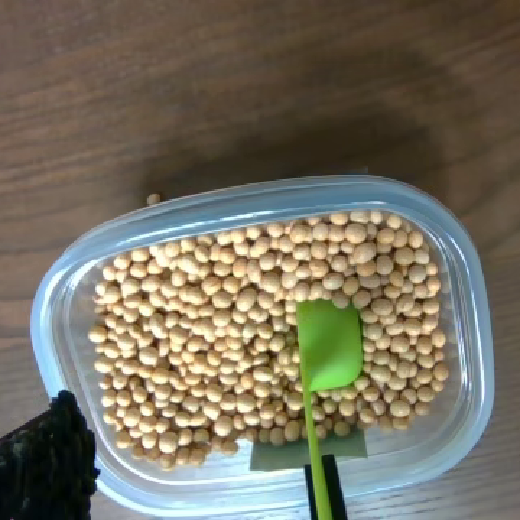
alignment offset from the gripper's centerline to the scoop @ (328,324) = 8 mm right and 25 mm down
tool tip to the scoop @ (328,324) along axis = 78 mm
